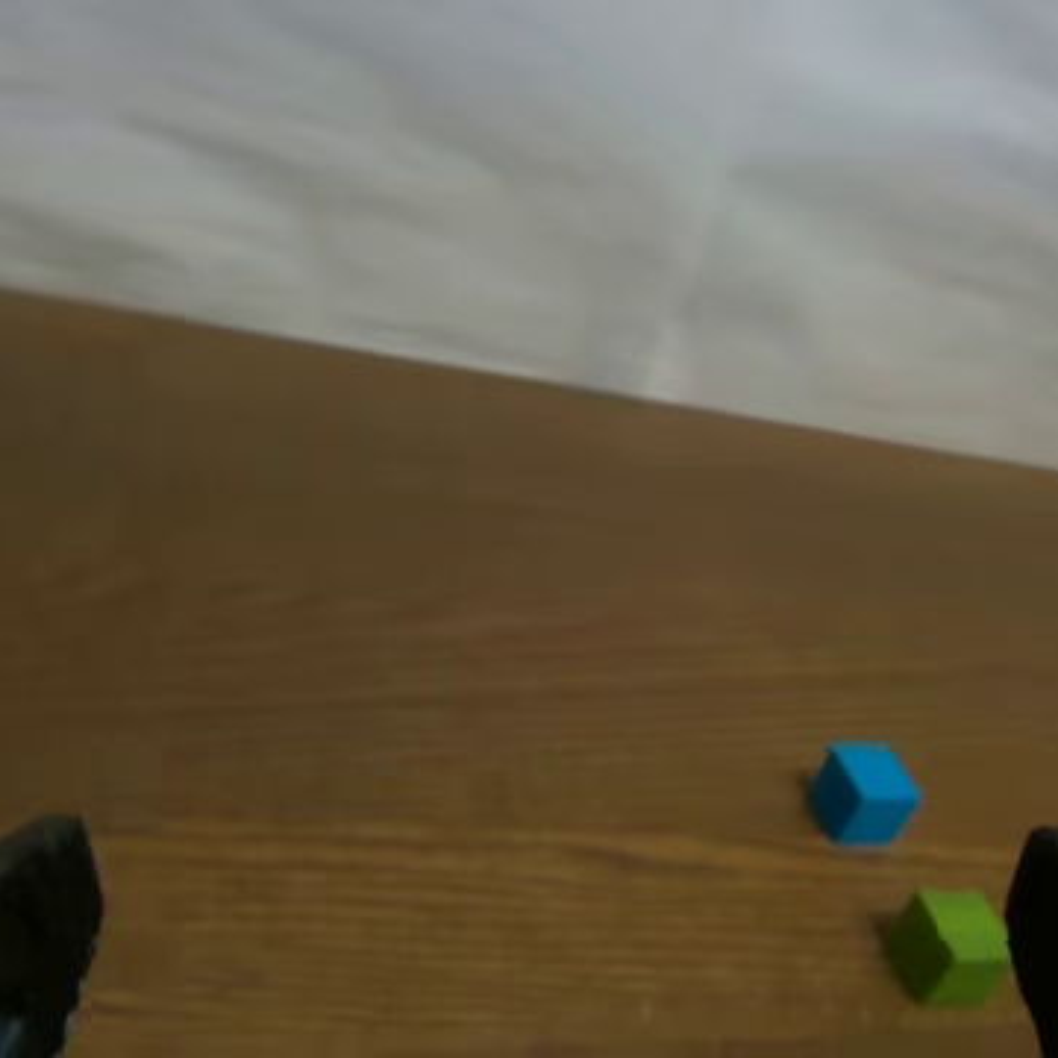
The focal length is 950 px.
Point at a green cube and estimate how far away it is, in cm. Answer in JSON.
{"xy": [950, 953], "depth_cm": 29.8}
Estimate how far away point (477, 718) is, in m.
0.361
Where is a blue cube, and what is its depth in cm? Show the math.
Position in the image: (865, 794)
Edge pixels: (812, 794), (918, 794)
Size in pixels = 918 - 812 = 106 px
True size ≈ 3.8 cm
Distance from the camera = focal length · true size / size in pixels = 950 · 3.8 / 106 = 34.1 cm
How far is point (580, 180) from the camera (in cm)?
57.8
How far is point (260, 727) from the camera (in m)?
0.328
